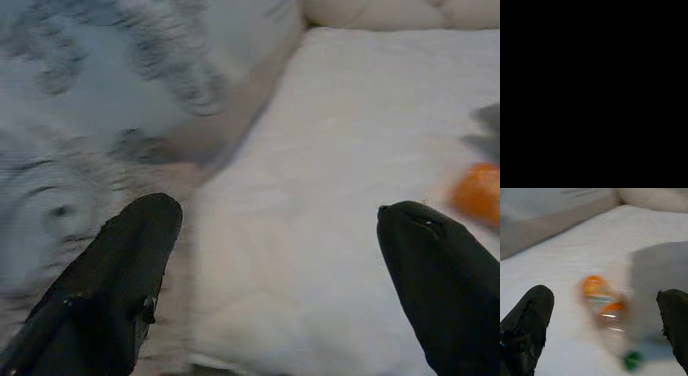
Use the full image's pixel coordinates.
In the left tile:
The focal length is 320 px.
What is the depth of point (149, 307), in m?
0.078
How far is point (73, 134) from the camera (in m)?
0.248
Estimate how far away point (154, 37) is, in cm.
30.7
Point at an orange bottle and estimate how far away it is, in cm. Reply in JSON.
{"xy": [478, 193], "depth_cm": 33.5}
